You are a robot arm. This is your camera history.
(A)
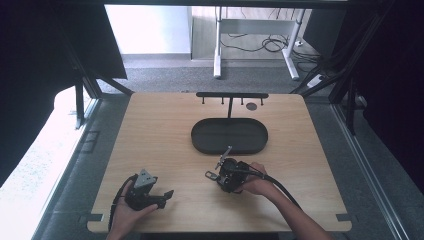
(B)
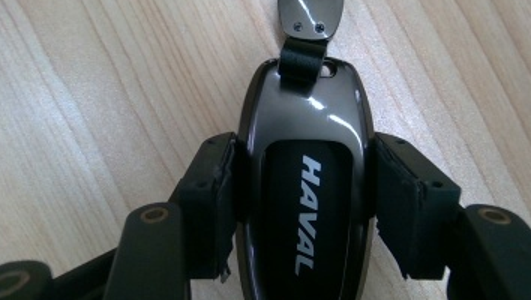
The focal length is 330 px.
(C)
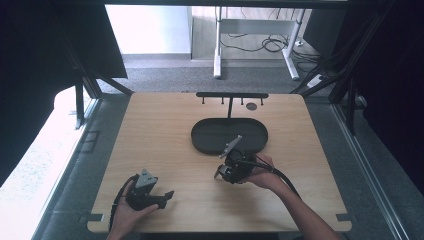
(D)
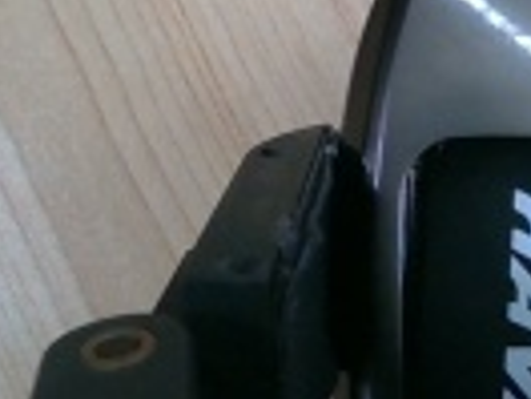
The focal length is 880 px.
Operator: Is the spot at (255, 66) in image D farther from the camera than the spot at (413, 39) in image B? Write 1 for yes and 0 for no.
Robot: 1
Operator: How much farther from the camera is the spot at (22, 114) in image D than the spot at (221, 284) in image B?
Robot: 6.8 centimetres
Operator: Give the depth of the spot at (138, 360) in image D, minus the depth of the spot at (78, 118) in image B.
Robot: -4.1 centimetres
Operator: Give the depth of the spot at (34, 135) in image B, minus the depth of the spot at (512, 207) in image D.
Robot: 2.6 centimetres
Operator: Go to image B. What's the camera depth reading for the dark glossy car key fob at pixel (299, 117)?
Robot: 8.4 centimetres
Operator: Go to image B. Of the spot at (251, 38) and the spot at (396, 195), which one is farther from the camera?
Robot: the spot at (251, 38)
